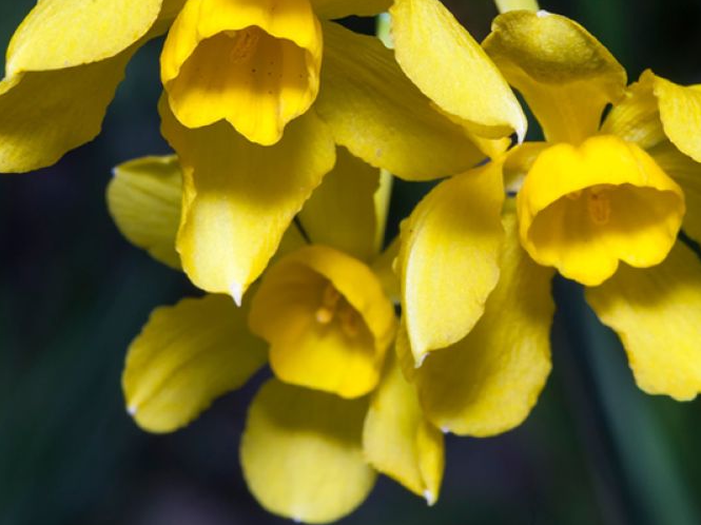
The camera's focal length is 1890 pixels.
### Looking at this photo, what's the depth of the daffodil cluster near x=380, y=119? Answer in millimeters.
around 135 mm

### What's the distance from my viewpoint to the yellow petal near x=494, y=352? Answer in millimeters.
around 137 mm

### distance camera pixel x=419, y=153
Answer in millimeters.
around 132 mm

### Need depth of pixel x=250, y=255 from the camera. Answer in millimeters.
around 132 mm

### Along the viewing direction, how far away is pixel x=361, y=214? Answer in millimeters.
around 144 mm

